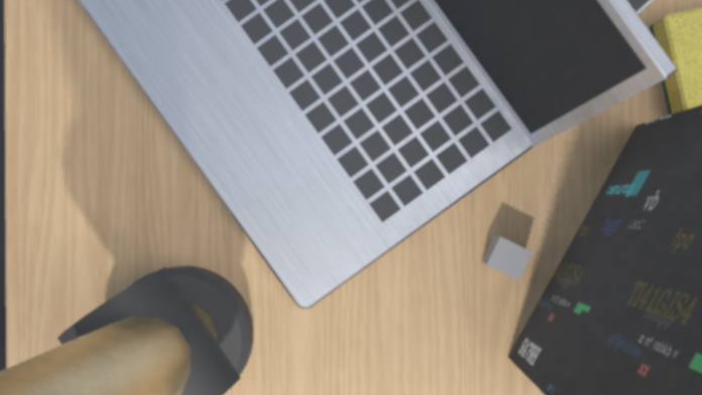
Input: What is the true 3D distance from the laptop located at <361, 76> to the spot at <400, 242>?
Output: 118 millimetres.
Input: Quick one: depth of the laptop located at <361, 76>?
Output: 583 millimetres.
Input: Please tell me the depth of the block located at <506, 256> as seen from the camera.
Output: 567 millimetres.
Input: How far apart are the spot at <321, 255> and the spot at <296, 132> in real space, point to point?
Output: 87 millimetres.
